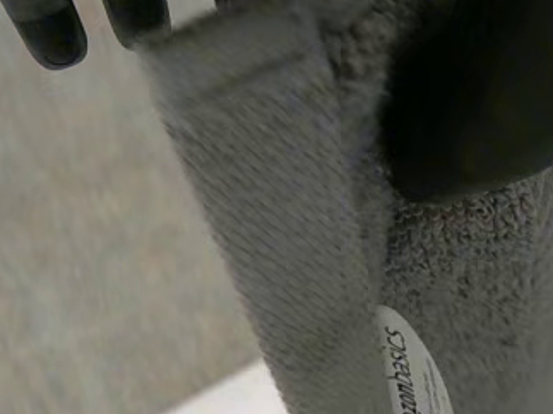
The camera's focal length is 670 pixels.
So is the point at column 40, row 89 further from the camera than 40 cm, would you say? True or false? true
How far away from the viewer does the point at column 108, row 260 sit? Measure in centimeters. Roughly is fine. 70
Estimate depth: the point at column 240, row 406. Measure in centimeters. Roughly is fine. 66
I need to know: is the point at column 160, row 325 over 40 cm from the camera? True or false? true
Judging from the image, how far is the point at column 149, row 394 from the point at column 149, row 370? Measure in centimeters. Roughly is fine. 3
